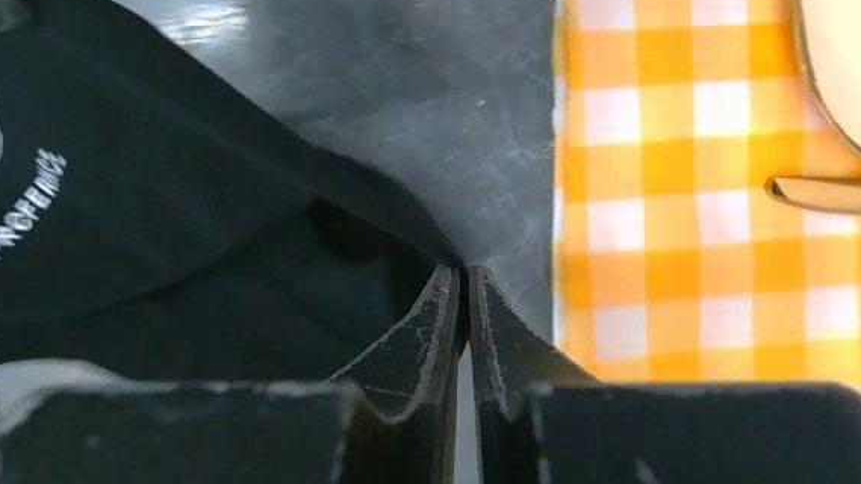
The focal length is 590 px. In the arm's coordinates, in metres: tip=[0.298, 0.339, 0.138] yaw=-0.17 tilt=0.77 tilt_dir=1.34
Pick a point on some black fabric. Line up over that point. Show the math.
Black fabric: at (177, 239)
Going straight down, the gripper lands at: (451, 215)
Gap right in the image ≈ -0.121 m
Gap up in the image ≈ -0.008 m
Image right, in the arm's axes = (cos(yaw), sin(yaw)) = (cos(-0.17), sin(-0.17)) = (0.986, -0.169)
Image up, in the arm's axes = (-sin(yaw), cos(yaw)) = (0.169, 0.986)
Move = gap right * image right + gap up * image up = -0.121 * (0.986, -0.169) + (-0.008) * (0.169, 0.986) = (-0.121, 0.013) m
Target = tip + move = (0.298, 0.339) + (-0.121, 0.013) = (0.177, 0.352) m
Length of the move = sqrt((-0.121)^2 + 0.013^2) = 0.122 m
Lined up before the move (within 0.02 m)? 0.122 >= 0.02, so no
